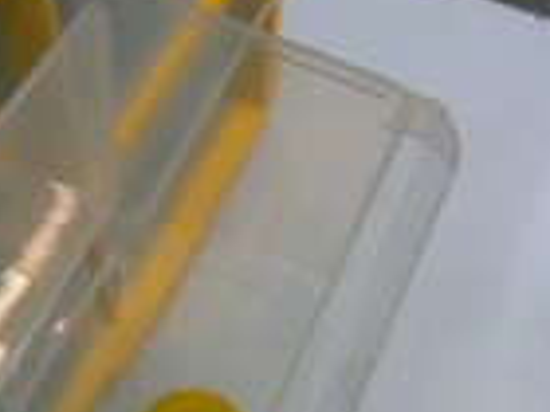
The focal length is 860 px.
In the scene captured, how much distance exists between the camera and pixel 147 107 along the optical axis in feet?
0.648

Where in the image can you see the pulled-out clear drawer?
(190, 406)

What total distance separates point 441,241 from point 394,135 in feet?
0.744

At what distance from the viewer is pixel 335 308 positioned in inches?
5.46

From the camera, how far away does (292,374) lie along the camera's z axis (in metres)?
0.132

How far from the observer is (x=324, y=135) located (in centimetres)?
18.1

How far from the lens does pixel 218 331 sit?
0.349 m

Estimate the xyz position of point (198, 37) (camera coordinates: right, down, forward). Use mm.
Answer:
(-16, -34, 176)

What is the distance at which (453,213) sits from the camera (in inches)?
15.35

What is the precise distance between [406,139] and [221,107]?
4.6 cm

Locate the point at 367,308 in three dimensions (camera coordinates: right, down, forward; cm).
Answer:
(1.5, 1.7, 14.2)

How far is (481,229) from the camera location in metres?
0.387

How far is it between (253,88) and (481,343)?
21.5cm

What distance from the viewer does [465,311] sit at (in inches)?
14.32
